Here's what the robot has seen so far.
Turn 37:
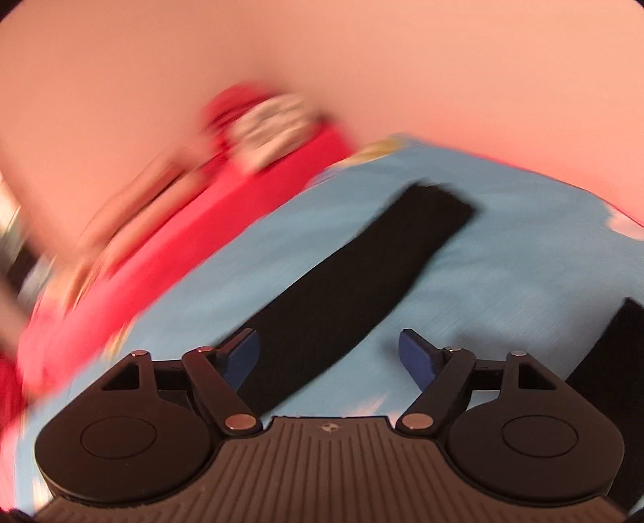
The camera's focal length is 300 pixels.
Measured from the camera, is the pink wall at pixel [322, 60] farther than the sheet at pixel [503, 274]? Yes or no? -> Yes.
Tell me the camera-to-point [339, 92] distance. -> Roughly 0.727 metres.
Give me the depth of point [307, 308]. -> Roughly 0.266 metres.
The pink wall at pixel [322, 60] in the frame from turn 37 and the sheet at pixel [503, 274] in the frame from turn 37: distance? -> Roughly 0.750 metres.
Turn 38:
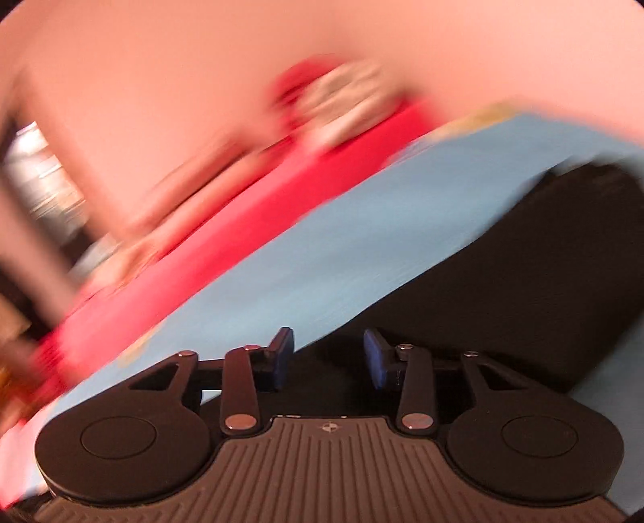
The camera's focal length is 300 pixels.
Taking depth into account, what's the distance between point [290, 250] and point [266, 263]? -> Roughly 0.033 metres.
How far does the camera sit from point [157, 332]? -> Roughly 0.380 metres.
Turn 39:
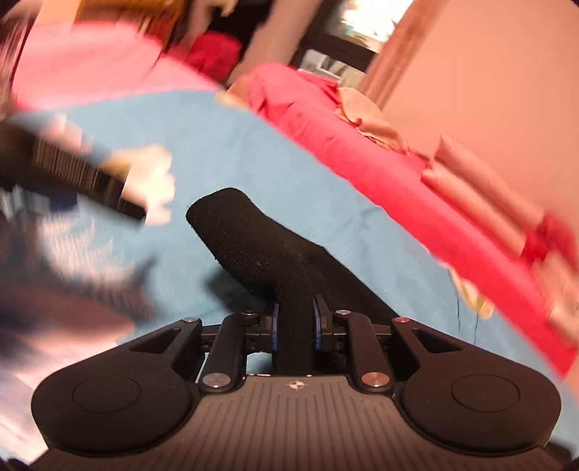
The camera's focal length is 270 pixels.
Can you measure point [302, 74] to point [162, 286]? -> Roughly 1.179 metres.
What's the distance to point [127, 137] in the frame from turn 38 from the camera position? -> Roughly 1.146 metres.
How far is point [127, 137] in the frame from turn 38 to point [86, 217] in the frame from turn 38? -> Roughly 0.557 metres.
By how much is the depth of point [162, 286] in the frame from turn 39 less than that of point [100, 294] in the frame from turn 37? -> 0.631 metres.
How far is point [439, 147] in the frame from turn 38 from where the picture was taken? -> Roughly 0.287 metres.
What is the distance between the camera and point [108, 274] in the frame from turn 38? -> Roughly 1.076 metres.
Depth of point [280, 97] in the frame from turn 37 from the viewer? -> Roughly 0.765 metres.
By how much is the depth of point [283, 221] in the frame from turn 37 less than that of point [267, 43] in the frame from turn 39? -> 1.220 metres.
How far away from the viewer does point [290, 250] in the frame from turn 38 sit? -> Roughly 0.311 metres.
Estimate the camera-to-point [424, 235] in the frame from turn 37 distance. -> Roughly 0.264 metres.
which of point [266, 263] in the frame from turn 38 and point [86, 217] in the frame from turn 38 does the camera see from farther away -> Point [86, 217] in the frame from turn 38.
